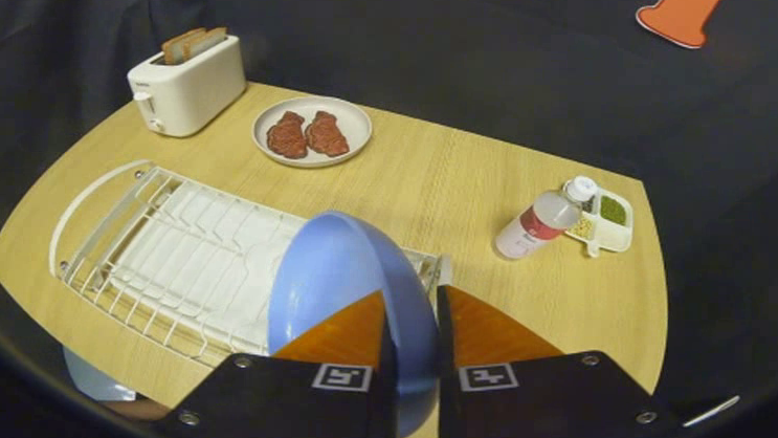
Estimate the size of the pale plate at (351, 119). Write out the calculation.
Actual size ≈ 19.2 cm
Edge pixels: (252, 132), (371, 132)
Size in pixels = 371 - 252 = 119 px
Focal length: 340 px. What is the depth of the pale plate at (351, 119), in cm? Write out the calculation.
Distance = focal length * actual size / size in pixels = 340 * 19.2 / 119 = 54.9 cm
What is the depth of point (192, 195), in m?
0.411
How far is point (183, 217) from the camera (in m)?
0.388
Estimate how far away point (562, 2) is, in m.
0.406
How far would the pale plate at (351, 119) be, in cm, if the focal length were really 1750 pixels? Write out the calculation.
Distance = focal length * actual size / size in pixels = 1750 * 19.2 / 119 = 282.4 cm
